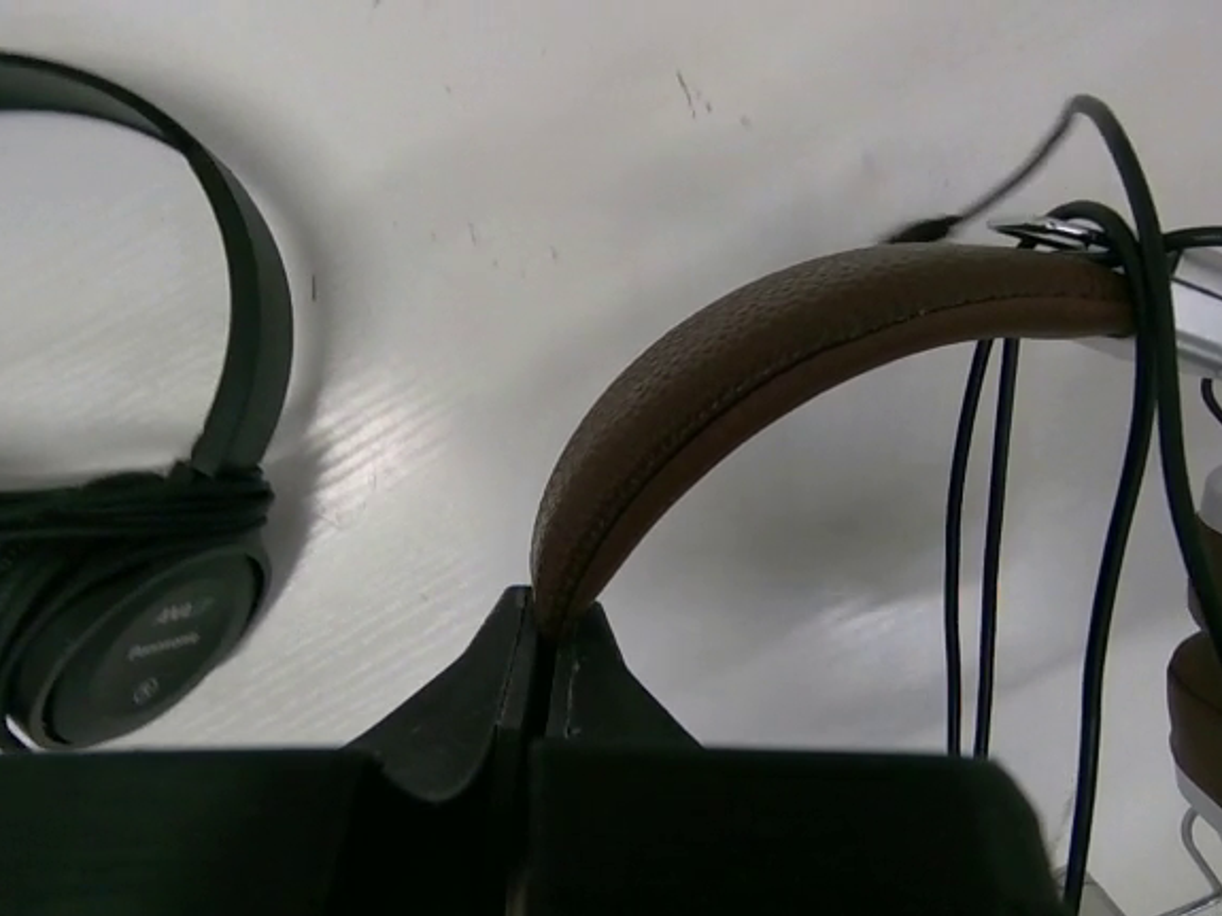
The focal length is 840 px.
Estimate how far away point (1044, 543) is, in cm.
26.4
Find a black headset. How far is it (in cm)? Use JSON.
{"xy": [105, 594], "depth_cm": 18.2}
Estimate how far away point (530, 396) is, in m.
0.239
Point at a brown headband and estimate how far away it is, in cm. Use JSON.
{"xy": [817, 324], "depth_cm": 10.6}
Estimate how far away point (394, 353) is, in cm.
23.4
